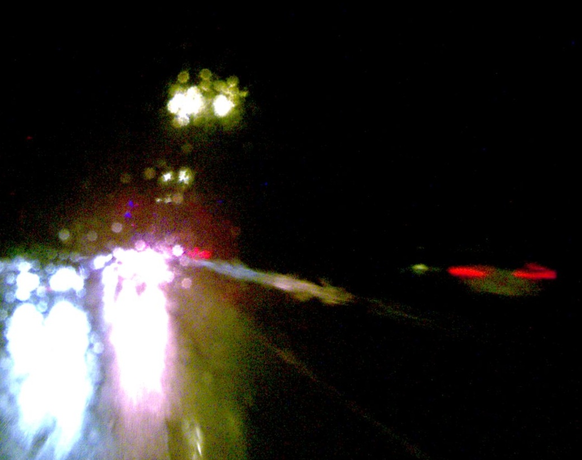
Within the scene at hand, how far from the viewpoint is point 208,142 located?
30.6m

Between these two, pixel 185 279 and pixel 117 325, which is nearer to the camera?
pixel 117 325

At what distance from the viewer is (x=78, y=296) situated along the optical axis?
1595 cm

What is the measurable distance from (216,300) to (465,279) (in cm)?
681

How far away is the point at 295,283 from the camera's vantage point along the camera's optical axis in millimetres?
13956

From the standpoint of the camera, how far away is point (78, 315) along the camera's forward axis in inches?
478

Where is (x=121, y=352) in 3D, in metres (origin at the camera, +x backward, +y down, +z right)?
(-7.93, 2.01, -2.72)

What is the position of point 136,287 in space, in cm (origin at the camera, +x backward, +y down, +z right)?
(-2156, 254, -664)

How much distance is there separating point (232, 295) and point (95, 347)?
866 cm

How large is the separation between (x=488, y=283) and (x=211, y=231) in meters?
21.2

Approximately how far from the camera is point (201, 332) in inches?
388

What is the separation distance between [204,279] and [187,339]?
1599cm

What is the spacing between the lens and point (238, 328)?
10.4 m

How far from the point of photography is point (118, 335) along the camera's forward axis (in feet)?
30.8

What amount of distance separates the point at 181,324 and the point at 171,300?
16.6 ft

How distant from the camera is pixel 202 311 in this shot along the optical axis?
1307 cm

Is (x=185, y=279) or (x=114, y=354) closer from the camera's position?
(x=114, y=354)

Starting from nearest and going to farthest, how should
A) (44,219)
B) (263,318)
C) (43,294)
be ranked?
(263,318) < (43,294) < (44,219)

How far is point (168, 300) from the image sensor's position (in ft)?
51.4

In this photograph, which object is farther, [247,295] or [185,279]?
[185,279]

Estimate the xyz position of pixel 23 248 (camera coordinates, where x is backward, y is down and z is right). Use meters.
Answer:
(-48.72, 1.88, -27.69)

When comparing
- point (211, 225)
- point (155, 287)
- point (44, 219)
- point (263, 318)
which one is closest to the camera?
point (263, 318)

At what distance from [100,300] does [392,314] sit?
10699mm
